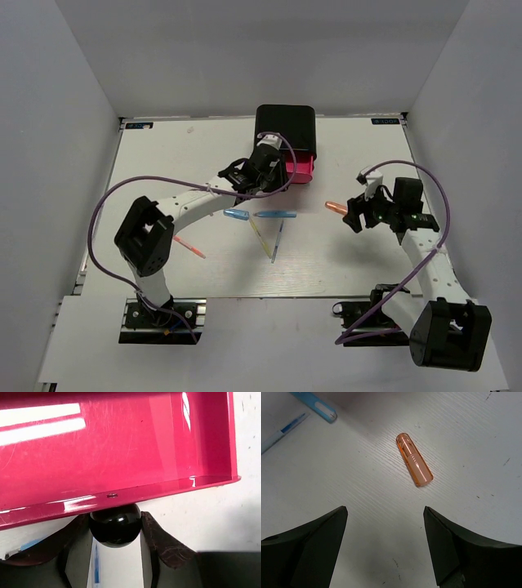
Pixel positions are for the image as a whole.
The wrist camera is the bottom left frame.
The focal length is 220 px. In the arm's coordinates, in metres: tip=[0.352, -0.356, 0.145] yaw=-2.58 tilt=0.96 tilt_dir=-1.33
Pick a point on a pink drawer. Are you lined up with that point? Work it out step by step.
Pink drawer: at (89, 437)
Spot straight below the gripper: (116, 516)
Error right in the image ≈ -0.021 m
Error up in the image ≈ 0.049 m
Image right, in the arm's axes = (cos(yaw), sin(yaw)) = (cos(-2.58), sin(-2.58)) = (-0.846, -0.533)
Image up, in the arm's axes = (-sin(yaw), cos(yaw)) = (0.533, -0.846)
Move = error right × image right + error up × image up = -0.021 × (-0.846, -0.533) + 0.049 × (0.533, -0.846) = (0.044, -0.030) m
New position = tip + move = (0.352, -0.356) + (0.044, -0.030) = (0.396, -0.386) m
Length of the move = √(0.044² + (-0.030)²) = 0.053 m
Lined up (within 0.02 m)? 0.053 ≥ 0.02, so no
